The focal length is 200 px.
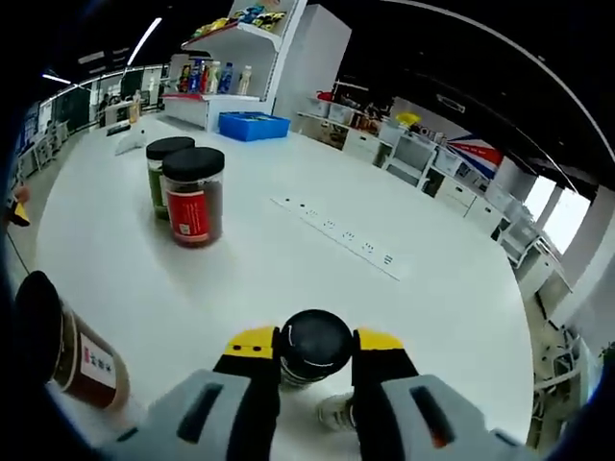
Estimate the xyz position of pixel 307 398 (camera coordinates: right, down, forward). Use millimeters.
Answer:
(-9, 162, 146)

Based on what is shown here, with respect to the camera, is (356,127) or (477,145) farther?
(477,145)

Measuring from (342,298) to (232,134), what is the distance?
0.748 m

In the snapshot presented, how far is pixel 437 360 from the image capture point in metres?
0.201

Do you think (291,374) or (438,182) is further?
(438,182)

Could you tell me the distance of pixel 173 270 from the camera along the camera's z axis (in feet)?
0.696

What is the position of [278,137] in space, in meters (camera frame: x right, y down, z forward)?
(-0.177, -0.421, 0.839)

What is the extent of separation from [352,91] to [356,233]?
6.696 metres

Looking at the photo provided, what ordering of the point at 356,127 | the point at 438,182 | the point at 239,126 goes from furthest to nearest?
the point at 356,127 > the point at 438,182 > the point at 239,126

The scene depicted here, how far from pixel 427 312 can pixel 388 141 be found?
81.55 inches

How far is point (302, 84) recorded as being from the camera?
7.510 feet

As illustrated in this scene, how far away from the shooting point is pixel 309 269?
0.286 metres

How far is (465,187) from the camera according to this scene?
163.7 centimetres

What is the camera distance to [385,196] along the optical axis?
1.954 feet

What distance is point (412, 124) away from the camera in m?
1.788

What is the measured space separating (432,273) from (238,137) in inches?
30.59

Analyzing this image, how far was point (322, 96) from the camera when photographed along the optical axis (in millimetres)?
2187

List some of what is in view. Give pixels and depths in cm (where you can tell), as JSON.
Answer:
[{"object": "white bench", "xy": [288, 259], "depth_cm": 28.9}, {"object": "small black-lidded glass jar", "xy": [313, 348]}]
